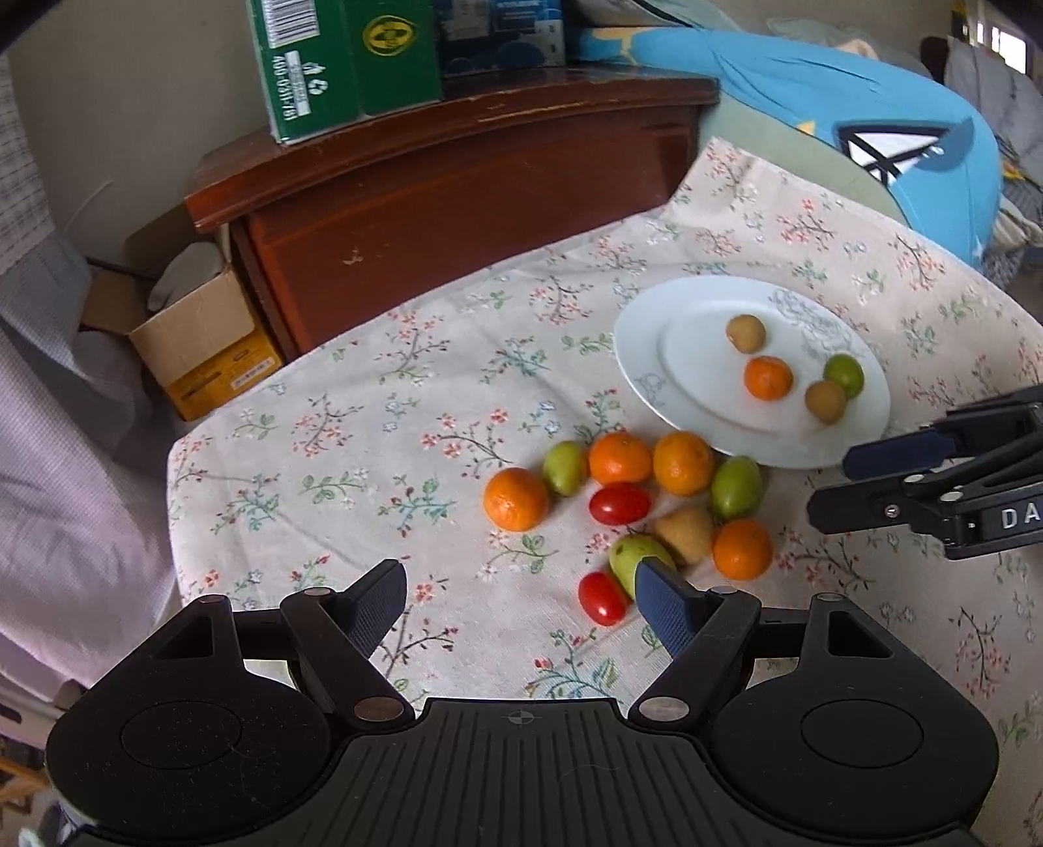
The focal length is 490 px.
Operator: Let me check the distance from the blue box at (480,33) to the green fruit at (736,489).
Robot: 22.3 inches
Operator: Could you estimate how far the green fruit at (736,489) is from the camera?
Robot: 8.8 inches
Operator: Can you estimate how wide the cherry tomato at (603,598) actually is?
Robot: 0.8 inches
